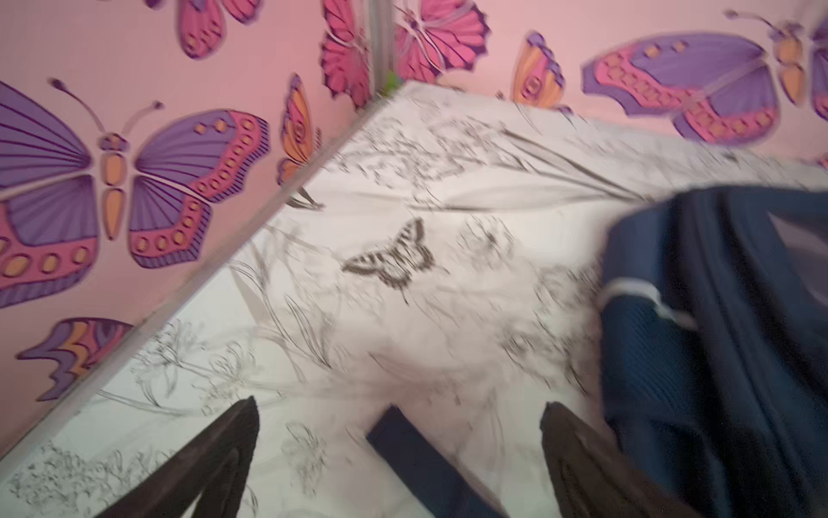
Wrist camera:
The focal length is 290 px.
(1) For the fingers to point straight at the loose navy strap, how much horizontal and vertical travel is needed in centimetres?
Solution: 1.0 centimetres right and 9.0 centimetres down, roughly.
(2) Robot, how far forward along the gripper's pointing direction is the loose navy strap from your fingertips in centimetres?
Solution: The loose navy strap: 4.2 centimetres.
